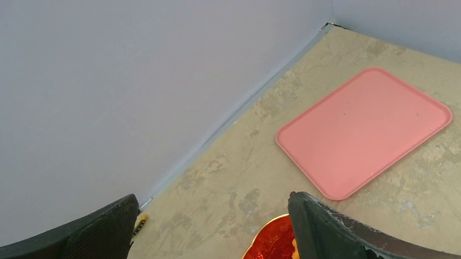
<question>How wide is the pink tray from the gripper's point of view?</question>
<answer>That'd be about 12.1 in.</answer>
